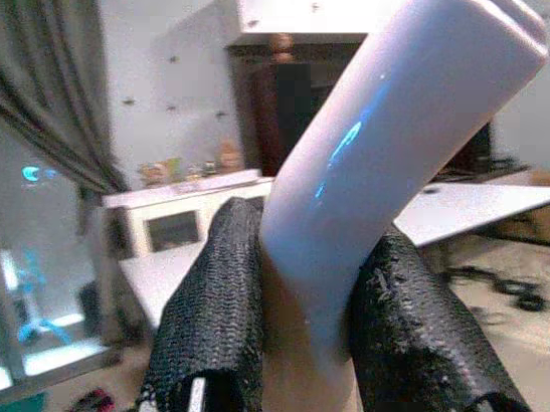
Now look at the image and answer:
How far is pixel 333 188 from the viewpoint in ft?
0.225

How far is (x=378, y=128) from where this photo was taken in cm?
6.5

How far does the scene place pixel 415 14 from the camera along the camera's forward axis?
62 millimetres

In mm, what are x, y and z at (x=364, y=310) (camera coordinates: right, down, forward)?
(15, 17, 68)

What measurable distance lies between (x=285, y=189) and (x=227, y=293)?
24 mm

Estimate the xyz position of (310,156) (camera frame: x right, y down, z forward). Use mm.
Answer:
(6, -9, 72)

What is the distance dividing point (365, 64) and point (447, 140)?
0.019 metres

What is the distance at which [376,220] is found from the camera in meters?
0.070

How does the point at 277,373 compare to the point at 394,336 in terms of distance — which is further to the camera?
the point at 277,373

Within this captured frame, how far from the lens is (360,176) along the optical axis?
0.221 ft

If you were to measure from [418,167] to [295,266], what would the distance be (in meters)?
0.028

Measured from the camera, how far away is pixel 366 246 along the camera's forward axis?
0.071 m

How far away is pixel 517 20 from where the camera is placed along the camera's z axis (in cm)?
6.6

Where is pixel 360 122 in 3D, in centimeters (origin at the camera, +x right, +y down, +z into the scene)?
(1.4, -1.4, 6.6)

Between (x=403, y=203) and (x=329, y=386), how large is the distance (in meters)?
0.040

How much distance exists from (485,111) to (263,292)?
0.051 meters

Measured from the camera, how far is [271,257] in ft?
0.253

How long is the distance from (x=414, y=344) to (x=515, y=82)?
47 mm

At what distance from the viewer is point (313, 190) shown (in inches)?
2.78
